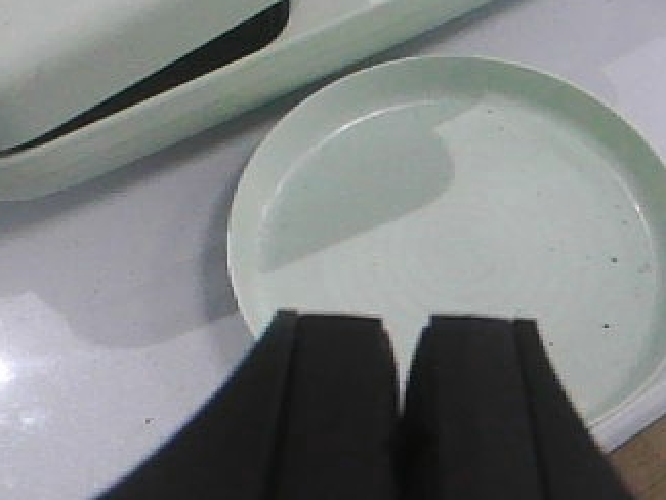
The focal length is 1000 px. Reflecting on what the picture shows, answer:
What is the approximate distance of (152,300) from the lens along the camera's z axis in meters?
0.410

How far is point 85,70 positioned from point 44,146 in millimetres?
35

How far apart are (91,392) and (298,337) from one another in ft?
0.974

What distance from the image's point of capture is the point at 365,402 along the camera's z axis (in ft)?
0.325

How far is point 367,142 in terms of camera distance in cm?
44.1

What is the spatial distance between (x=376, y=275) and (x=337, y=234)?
2.5 centimetres

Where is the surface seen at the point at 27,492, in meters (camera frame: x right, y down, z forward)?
(-0.106, 0.084, 0.373)

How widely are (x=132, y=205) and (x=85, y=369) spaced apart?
75mm

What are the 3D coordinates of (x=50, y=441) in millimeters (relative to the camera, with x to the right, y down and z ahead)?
(-102, 68, 383)

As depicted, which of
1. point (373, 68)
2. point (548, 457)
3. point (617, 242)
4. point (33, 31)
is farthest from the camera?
point (373, 68)

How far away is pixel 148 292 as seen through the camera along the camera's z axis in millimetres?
413

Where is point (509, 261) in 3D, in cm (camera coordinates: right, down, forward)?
(7.2, 0.5, 40.9)

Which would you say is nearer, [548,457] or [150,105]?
[548,457]

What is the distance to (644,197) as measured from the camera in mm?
417

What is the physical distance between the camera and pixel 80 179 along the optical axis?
40.3 cm

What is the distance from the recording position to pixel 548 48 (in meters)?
0.476

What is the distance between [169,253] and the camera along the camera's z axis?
42.1cm

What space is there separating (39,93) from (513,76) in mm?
203

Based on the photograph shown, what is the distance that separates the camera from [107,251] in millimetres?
423

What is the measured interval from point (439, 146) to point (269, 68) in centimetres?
8.5

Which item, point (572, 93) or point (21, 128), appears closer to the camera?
point (21, 128)

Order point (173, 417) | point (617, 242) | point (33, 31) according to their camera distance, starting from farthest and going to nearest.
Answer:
point (617, 242)
point (173, 417)
point (33, 31)

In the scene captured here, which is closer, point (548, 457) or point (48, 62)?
point (548, 457)
